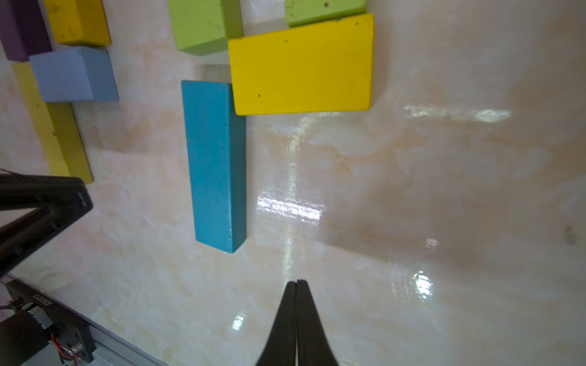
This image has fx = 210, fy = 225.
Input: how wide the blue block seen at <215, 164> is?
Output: I'd say 3.3 cm.
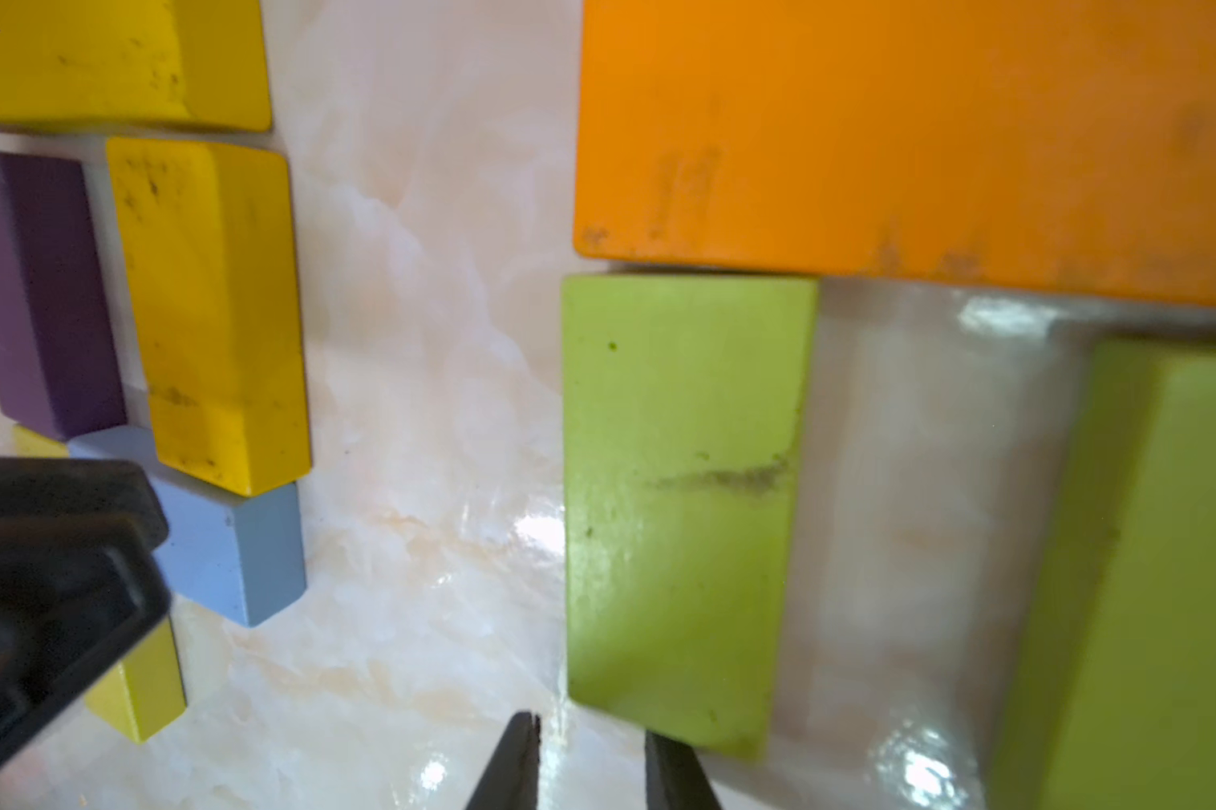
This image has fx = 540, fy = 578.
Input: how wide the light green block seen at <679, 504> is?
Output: I'd say 2.9 cm.
